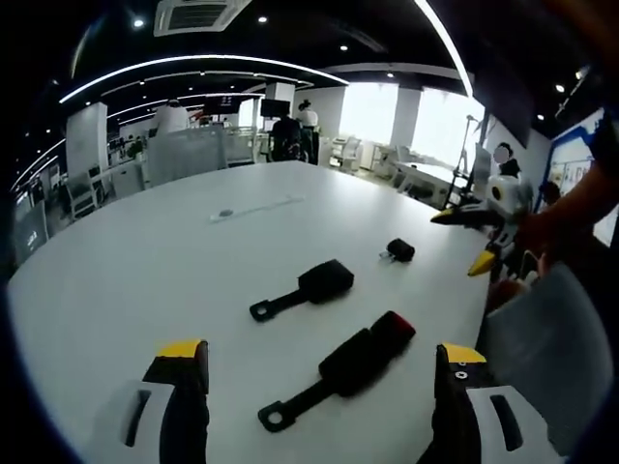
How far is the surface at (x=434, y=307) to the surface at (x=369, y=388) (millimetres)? 186 mm
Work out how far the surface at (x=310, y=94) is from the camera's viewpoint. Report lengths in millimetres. 4726 mm
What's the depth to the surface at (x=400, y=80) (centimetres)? 311.9 cm
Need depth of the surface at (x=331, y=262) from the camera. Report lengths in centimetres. 33.1 cm
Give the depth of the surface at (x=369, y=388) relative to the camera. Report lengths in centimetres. 19.0 cm
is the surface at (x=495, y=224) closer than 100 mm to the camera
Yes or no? no
